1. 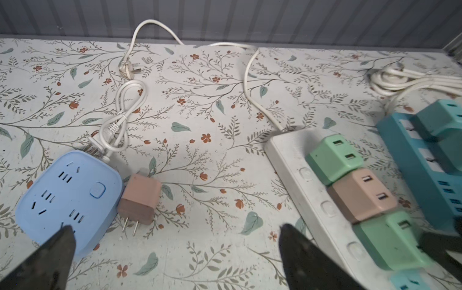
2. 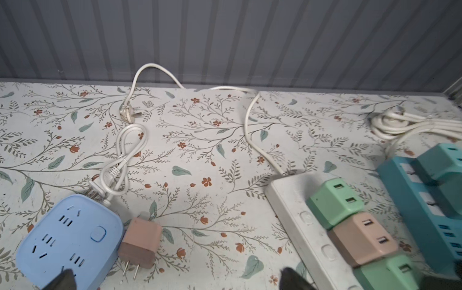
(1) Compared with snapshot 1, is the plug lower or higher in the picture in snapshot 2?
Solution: lower
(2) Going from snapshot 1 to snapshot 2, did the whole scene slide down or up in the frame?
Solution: down
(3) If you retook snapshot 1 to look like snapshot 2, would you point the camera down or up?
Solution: up
